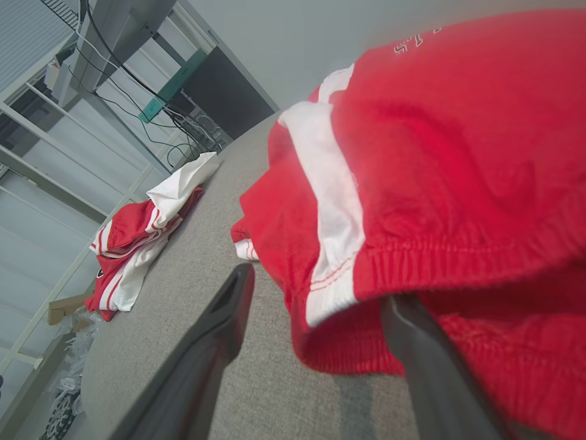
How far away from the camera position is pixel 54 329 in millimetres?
1651

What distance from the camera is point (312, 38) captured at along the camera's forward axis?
64.7 cm

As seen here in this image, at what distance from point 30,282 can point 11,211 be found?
38.6 cm

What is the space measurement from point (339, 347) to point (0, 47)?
2388mm

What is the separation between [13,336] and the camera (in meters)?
1.570

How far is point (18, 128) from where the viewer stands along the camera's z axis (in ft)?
5.561

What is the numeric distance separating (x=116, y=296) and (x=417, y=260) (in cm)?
39.0

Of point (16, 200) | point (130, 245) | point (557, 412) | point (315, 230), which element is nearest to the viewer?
point (557, 412)

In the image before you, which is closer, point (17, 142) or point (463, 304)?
point (463, 304)

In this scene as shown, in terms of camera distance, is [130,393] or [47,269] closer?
[130,393]

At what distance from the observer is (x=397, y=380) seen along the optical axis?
0.330 ft

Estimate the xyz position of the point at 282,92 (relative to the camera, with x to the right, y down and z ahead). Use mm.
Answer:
(-25, -325, 801)

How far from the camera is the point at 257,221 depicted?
6.01 inches

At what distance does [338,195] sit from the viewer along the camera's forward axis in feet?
0.356

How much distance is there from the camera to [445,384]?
0.059 meters

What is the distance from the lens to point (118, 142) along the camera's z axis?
1988 mm

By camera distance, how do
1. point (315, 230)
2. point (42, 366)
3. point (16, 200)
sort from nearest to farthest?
point (315, 230) → point (42, 366) → point (16, 200)

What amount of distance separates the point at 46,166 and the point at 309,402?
7.167 feet

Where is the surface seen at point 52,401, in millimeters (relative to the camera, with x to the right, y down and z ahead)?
(-1097, 822, 1329)

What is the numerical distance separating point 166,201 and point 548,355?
15.45 inches

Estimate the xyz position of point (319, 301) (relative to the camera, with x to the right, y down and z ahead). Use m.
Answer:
(0.008, 0.026, 0.093)

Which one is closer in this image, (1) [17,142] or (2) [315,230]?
(2) [315,230]

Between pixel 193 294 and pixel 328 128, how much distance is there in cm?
19.5
